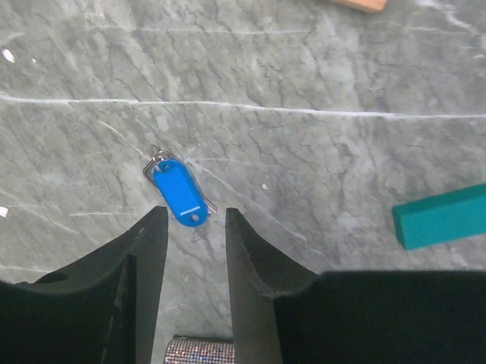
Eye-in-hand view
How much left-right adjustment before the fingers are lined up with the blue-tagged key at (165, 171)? 0.021 m to the left
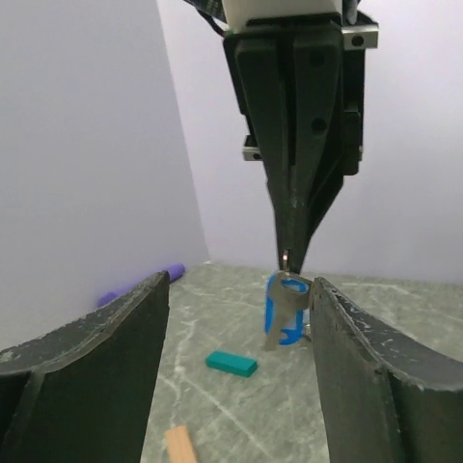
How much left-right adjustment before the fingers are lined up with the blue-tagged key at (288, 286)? 0.024 m to the right
